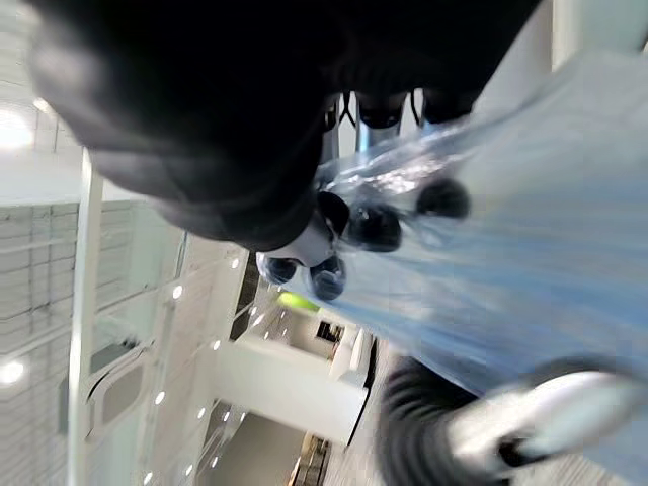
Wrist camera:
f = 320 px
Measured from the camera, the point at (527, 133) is 160 millimeters away.
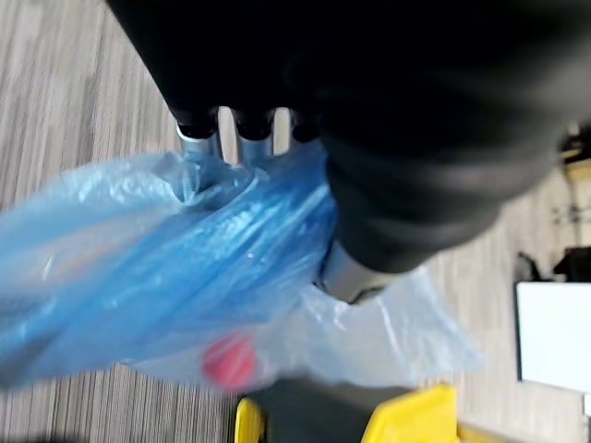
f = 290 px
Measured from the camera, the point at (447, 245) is 65 millimeters away.
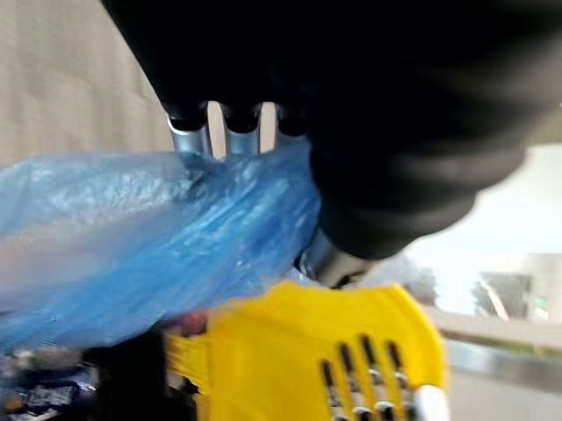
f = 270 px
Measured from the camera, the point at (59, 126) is 504 millimeters away.
